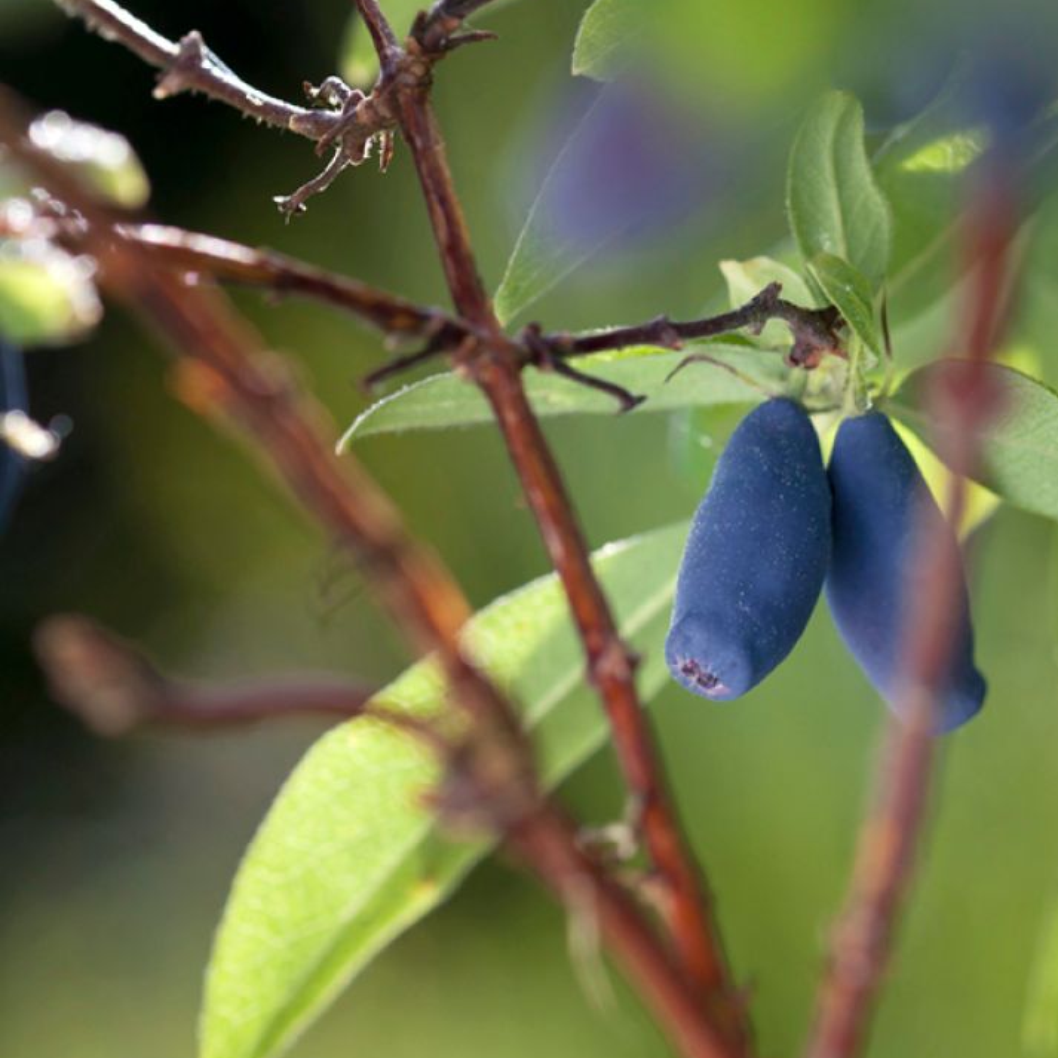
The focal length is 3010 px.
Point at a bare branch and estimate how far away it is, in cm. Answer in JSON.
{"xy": [168, 699], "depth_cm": 15.4}
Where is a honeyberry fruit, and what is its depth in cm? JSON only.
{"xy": [889, 564], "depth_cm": 19.6}
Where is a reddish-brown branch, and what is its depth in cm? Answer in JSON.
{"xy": [905, 732], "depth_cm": 15.1}
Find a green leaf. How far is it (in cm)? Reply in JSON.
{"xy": [383, 822], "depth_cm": 23.3}
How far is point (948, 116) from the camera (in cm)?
20.7
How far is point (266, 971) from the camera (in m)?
0.230
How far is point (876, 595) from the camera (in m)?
0.197
